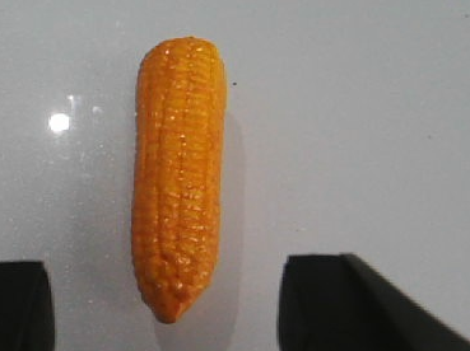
I'm curious how wide the corn is.
roughly 0.038 m

Let me know the depth of the corn.
roughly 0.291 m

Please tell me how long the corn is.
roughly 0.131 m

